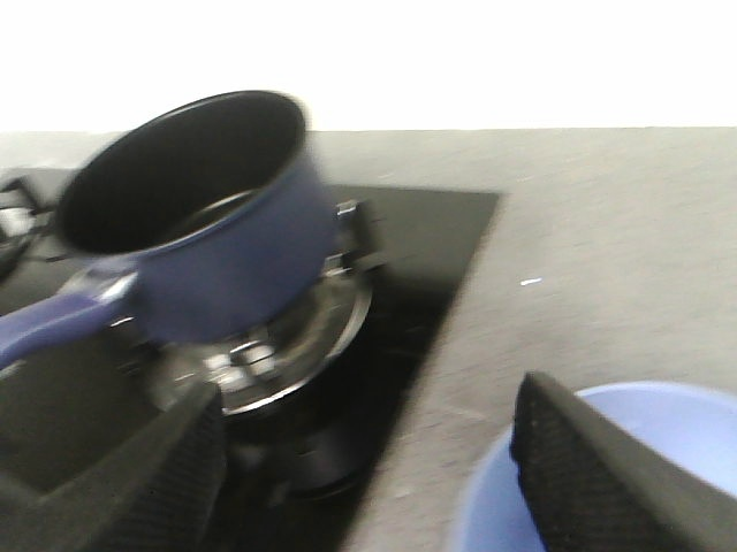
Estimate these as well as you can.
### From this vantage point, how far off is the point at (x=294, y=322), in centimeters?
39.3 cm

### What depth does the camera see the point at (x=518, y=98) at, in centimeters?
52.7 cm

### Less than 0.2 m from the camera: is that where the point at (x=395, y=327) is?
no

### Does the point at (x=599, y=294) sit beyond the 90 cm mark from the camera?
no

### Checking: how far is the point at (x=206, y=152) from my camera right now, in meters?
0.419 m

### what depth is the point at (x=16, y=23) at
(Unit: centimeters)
74.0 cm

